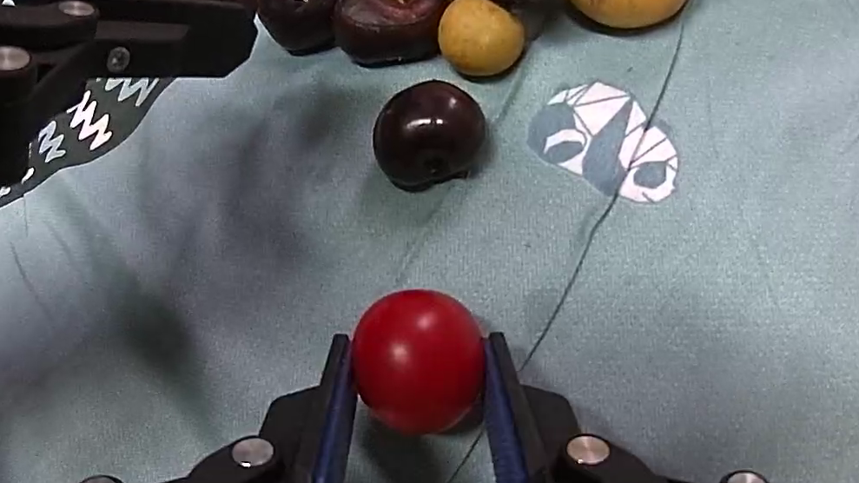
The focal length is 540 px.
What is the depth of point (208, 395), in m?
0.147
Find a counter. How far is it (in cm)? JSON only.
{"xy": [819, 307], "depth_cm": 11.2}
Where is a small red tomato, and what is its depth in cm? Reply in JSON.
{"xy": [419, 371], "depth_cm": 10.3}
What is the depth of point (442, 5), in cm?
17.0
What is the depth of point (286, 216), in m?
0.166
